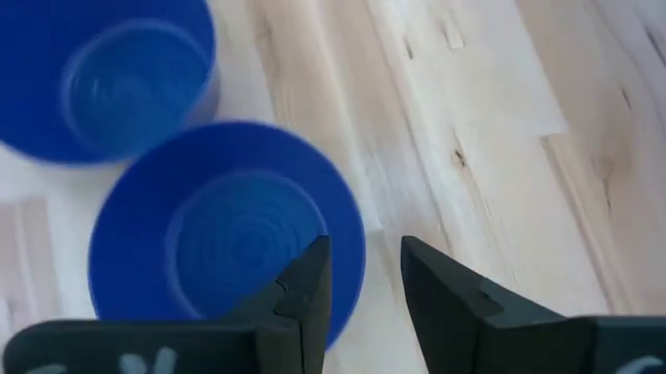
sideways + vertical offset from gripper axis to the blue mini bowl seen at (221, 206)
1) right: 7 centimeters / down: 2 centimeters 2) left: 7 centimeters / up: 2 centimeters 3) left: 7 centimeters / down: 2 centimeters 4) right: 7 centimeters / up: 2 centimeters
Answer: 3) left: 7 centimeters / down: 2 centimeters
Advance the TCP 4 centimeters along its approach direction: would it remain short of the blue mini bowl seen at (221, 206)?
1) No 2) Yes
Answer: 2) Yes
